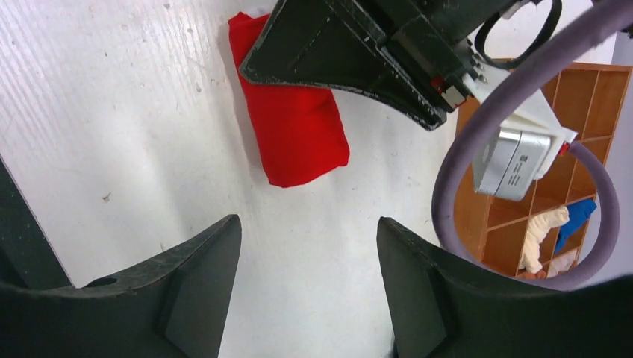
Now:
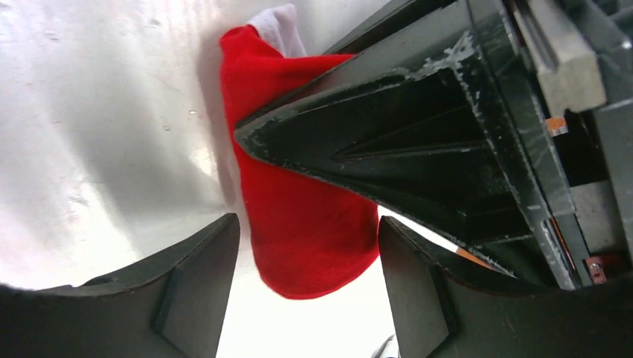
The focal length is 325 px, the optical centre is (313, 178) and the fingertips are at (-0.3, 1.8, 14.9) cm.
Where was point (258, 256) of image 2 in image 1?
[266, 163]
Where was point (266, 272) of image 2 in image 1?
[273, 175]
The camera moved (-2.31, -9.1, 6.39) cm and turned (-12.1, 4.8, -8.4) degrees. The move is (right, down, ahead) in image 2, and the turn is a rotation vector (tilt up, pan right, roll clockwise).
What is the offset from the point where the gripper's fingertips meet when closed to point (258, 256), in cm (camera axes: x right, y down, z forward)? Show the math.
Match in image 1: (266, 163)
Lens distortion: small
Corrected for the turn = (266, 163) rotated by (12.1, -4.8, 8.4) degrees = (244, 83)
Shift in y = 83 - 256 = -173 px
Pixels from centre = 83 - 178 = -95 px
Depth = (focal length * move down - pixels from centre * move ahead) / shift = (325 * (-9.1) - (-95) * 6.39) / (-173) = (-2957.5 - (-607.05)) / (-173) = -2350.45 / (-173) = 13.6 cm
Right of the camera = (x - centre x) * depth / focal length = (258 - 313) * 13.6 / 325 = -2.3 cm
Down from the camera = (y - centre y) * depth / focal length = (256 - 178) * 13.6 / 325 = 3.3 cm
Offset = (right, down, depth) - fingertips = (-2.3, 3.3, 13.6) - (-0.3, 1.8, 14.9) = (-2.0, 1.5, -1.3) cm
If I closed now, would that point be between the fingertips? maybe
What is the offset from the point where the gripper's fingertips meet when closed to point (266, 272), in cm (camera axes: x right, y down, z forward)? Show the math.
Match in image 1: (273, 175)
Lens distortion: small
Corrected for the turn = (273, 175) rotated by (12.1, -4.8, 8.4) degrees = (250, 97)
Shift in y = 97 - 272 = -175 px
Pixels from centre = 97 - 178 = -81 px
Depth = (focal length * move down - pixels from centre * move ahead) / shift = (325 * (-9.1) - (-81) * 6.39) / (-175) = (-2957.5 - (-517.59)) / (-175) = -2439.91 / (-175) = 13.9 cm
Right of the camera = (x - centre x) * depth / focal length = (266 - 313) * 13.9 / 325 = -2.0 cm
Down from the camera = (y - centre y) * depth / focal length = (272 - 178) * 13.9 / 325 = 4.0 cm
Offset = (right, down, depth) - fingertips = (-2.0, 4.0, 13.9) - (-0.3, 1.8, 14.9) = (-1.7, 2.2, -1.0) cm
If I closed now, would that point be between the fingertips? yes
